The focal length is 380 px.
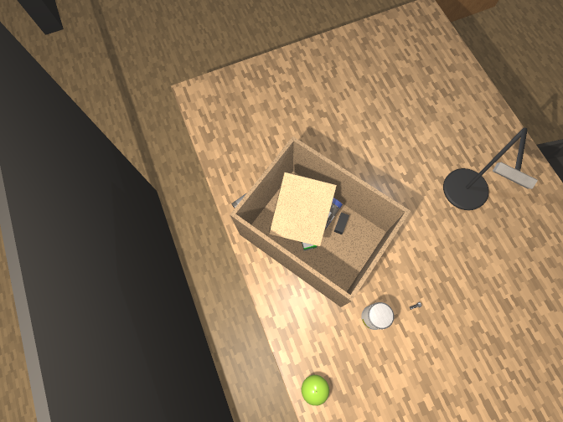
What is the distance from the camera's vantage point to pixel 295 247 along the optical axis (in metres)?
1.240

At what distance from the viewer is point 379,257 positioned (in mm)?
1006

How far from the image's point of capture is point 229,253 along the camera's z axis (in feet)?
6.779

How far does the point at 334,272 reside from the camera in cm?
121.2

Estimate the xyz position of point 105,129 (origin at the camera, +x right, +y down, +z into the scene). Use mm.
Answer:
(-1070, -495, 2322)

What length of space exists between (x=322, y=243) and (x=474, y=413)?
651mm

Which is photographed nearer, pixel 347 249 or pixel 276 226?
pixel 276 226

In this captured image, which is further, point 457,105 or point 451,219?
point 457,105

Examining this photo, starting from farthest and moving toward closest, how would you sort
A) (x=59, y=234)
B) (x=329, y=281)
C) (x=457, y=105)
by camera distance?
(x=457, y=105)
(x=329, y=281)
(x=59, y=234)

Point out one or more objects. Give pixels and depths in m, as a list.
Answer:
- box [302, 208]: 1.091 m
- block [341, 223]: 1.233 m
- can [378, 316]: 1.065 m

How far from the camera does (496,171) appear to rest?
889 millimetres

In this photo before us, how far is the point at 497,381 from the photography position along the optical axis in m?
1.106

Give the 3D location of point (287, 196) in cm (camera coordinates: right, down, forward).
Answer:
(1.9, -4.1, 108.5)

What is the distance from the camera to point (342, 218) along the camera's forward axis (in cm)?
123.8

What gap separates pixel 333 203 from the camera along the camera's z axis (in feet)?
3.788

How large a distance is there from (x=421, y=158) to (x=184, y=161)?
140.4 centimetres

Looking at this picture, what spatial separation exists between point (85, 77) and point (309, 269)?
2.201 m

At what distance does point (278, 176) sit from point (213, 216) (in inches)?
39.85
